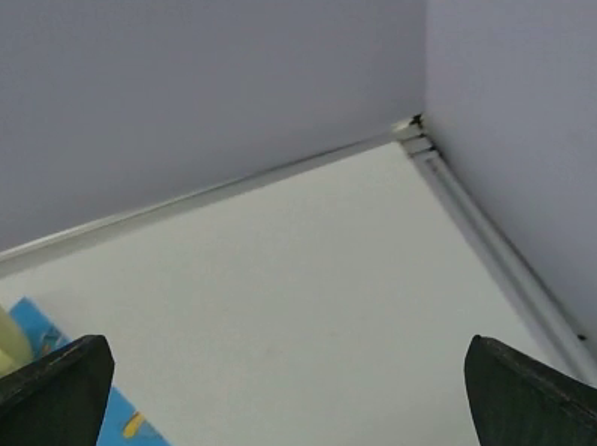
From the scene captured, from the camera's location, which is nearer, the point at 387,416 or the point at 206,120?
the point at 387,416

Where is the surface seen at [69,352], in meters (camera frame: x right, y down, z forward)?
(-0.050, 0.028, 0.125)

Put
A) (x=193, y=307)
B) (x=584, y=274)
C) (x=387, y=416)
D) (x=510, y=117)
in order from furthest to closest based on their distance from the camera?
(x=193, y=307) → (x=510, y=117) → (x=584, y=274) → (x=387, y=416)

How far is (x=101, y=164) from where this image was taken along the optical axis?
72.1 cm

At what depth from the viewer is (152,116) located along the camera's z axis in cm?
69.7

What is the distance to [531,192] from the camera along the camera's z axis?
0.616 m

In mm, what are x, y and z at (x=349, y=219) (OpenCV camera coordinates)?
(60, -3, 702)

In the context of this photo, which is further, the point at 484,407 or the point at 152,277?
the point at 152,277

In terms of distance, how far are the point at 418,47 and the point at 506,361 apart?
0.678 metres

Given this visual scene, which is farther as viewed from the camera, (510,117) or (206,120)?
(206,120)

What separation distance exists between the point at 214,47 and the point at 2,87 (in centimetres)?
22.6

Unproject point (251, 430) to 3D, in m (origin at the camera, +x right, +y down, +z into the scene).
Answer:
(-0.044, 0.194, 0.542)

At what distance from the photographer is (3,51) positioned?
0.591 m

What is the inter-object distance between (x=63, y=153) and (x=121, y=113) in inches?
3.38

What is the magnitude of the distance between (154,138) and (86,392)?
620 mm

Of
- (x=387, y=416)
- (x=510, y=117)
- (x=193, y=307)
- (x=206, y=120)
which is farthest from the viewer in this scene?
(x=206, y=120)

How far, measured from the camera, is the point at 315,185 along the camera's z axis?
0.751 meters

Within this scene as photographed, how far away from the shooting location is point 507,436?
0.116 meters

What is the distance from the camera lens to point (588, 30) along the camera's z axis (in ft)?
1.506

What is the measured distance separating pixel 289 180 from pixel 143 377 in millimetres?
307

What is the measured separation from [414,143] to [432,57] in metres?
0.110

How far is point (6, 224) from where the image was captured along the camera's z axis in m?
0.738

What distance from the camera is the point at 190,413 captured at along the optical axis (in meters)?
0.563
